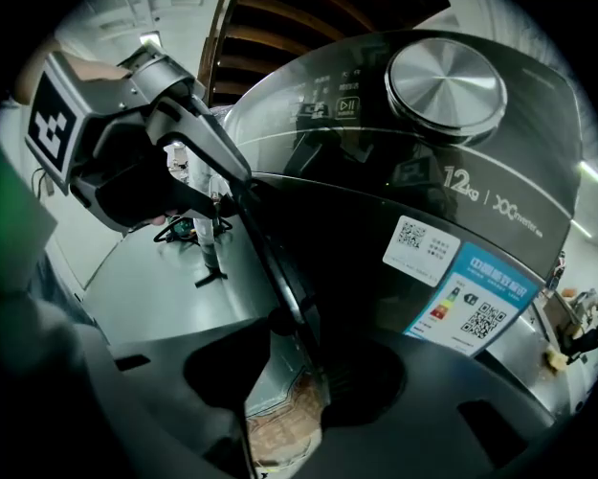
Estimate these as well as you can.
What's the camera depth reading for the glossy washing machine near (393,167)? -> 7.0 cm
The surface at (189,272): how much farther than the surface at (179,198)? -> 81.1 cm
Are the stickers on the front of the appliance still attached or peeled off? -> Still attached
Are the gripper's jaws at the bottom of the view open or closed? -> Slightly open
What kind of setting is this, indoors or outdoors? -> Indoors, in a lit room
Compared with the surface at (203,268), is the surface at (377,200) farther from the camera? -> nope
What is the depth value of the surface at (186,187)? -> 12.6 cm
